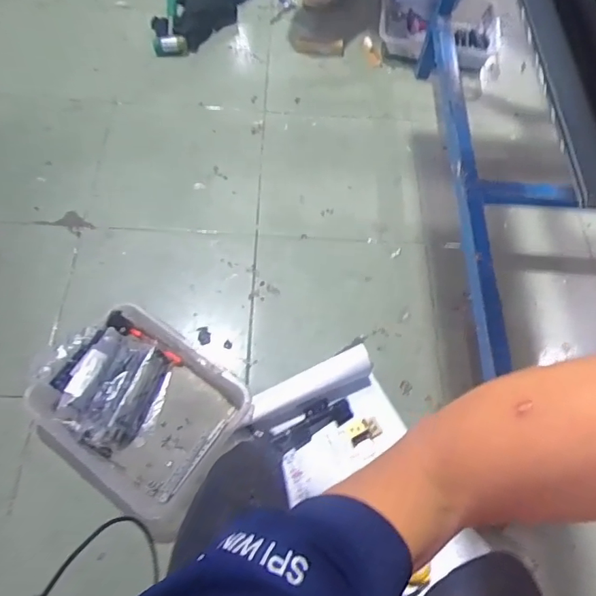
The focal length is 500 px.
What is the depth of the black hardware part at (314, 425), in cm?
95.7
